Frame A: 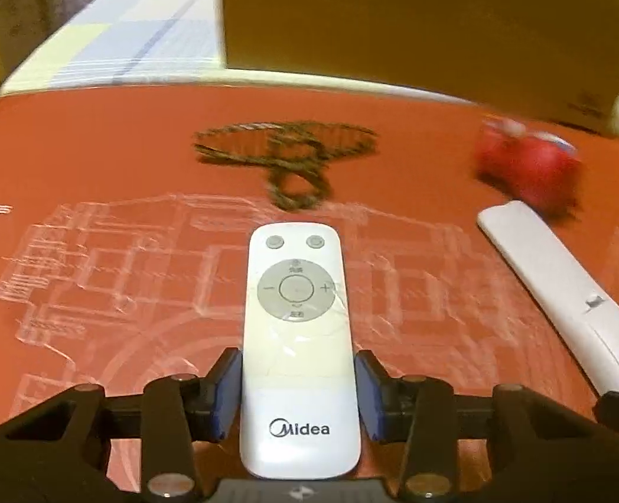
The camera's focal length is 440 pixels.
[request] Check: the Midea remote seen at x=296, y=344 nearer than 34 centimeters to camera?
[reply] yes
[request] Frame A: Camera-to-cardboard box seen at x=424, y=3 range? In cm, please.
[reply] 26.3 centimeters
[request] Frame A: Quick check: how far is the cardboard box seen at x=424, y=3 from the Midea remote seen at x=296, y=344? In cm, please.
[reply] 24.6 centimeters
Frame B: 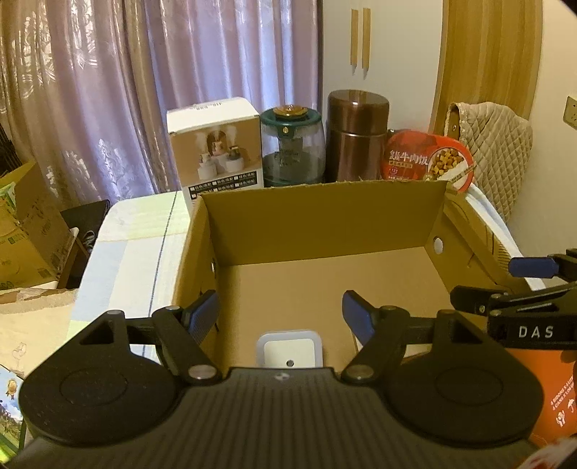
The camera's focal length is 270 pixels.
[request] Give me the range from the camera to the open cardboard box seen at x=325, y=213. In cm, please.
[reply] 33.2 centimeters
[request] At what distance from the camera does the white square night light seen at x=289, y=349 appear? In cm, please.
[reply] 23.7 centimeters
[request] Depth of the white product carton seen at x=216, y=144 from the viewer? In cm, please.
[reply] 35.6 centimeters
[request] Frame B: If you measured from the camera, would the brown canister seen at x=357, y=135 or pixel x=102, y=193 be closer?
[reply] the brown canister seen at x=357, y=135
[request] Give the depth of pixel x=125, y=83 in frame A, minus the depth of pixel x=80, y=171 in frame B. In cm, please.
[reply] -85.0 centimeters
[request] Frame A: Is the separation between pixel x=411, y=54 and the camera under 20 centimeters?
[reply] no
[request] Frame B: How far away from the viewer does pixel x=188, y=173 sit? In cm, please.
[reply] 36.6 centimeters
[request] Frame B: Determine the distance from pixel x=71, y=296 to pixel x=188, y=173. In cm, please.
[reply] 65.3 centimeters
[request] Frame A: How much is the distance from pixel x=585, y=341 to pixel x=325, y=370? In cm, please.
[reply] 12.1 centimeters
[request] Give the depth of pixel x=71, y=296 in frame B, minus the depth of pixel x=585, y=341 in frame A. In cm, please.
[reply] 46.3 centimeters
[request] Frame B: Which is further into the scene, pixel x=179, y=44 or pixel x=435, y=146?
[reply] pixel x=179, y=44
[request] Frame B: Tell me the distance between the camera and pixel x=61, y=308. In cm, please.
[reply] 59.5 centimeters
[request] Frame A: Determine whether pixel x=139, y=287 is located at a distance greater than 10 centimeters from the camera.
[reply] yes
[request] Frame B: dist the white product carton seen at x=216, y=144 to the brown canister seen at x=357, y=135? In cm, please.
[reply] 22.7 centimeters
